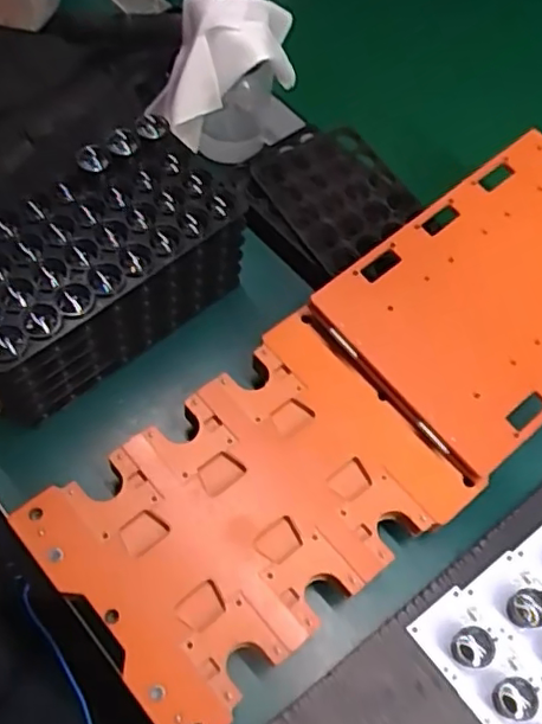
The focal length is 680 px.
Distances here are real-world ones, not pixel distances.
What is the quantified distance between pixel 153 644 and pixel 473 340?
278mm

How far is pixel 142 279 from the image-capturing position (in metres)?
0.416

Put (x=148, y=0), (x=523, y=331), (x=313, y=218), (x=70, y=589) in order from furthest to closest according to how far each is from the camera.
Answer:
1. (x=148, y=0)
2. (x=313, y=218)
3. (x=523, y=331)
4. (x=70, y=589)

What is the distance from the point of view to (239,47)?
0.484 m

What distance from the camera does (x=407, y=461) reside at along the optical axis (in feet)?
1.416

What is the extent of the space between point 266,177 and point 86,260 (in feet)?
0.587

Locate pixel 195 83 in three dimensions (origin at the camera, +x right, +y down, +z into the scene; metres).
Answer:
(-0.054, -0.198, 0.497)

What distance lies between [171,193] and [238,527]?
218 millimetres

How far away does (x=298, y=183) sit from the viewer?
53.1 centimetres

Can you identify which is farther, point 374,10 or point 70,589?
point 374,10

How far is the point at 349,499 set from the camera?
423mm

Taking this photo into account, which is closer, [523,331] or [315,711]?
[315,711]

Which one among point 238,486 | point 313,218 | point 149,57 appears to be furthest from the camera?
point 149,57

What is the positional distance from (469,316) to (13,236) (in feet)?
0.980

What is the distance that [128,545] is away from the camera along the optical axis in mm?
394

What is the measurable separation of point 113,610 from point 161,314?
0.656 feet

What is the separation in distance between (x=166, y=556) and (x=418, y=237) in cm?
27.4

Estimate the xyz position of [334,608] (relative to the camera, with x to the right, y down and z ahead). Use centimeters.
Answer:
(4.0, 15.4, 42.0)

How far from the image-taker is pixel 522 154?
20.48 inches

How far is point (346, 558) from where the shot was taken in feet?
1.326

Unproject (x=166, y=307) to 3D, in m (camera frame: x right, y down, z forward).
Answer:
(-0.072, -0.037, 0.469)

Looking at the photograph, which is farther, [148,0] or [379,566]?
[148,0]

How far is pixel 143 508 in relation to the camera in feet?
1.324
